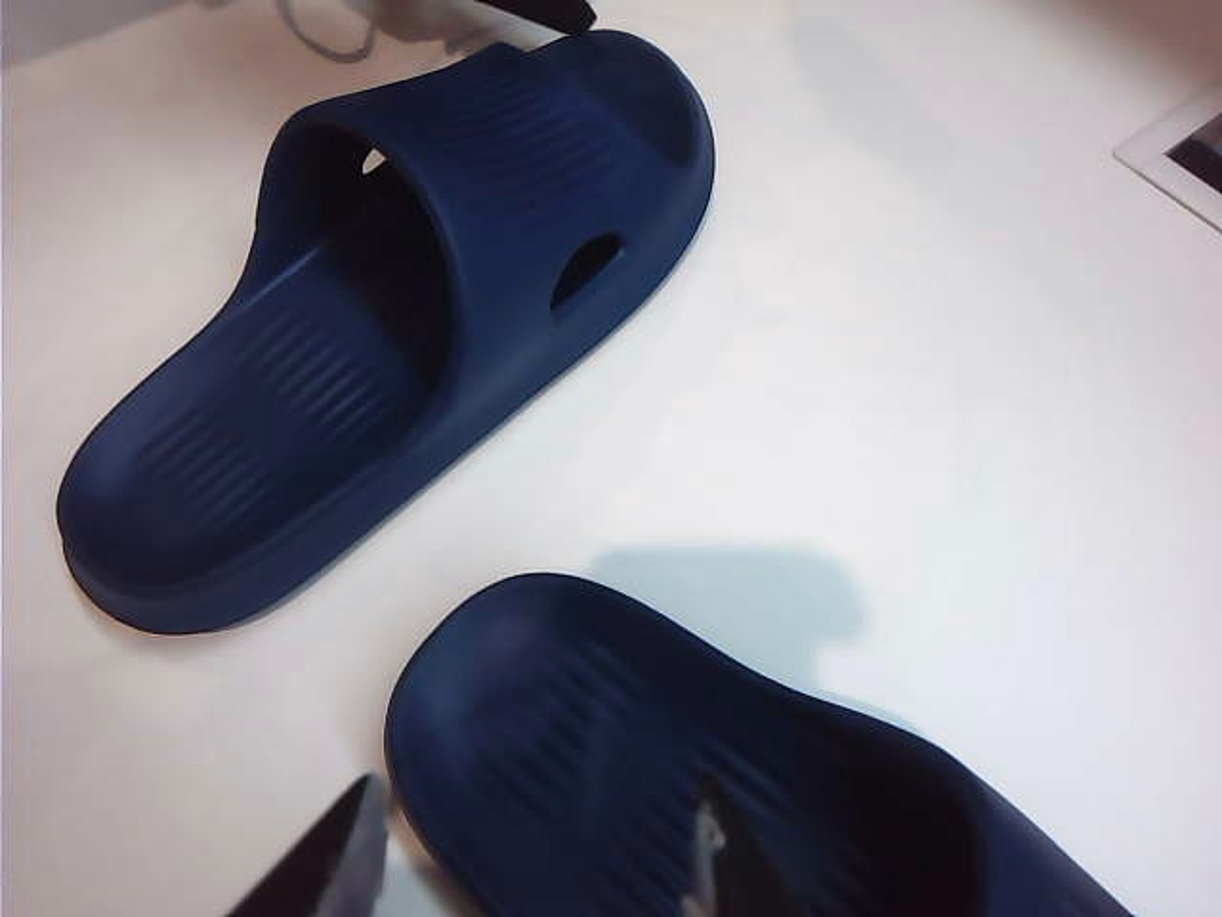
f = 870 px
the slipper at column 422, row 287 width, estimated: 11.4 centimeters
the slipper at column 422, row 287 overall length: 27.5 centimeters
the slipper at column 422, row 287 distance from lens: 31.4 centimeters
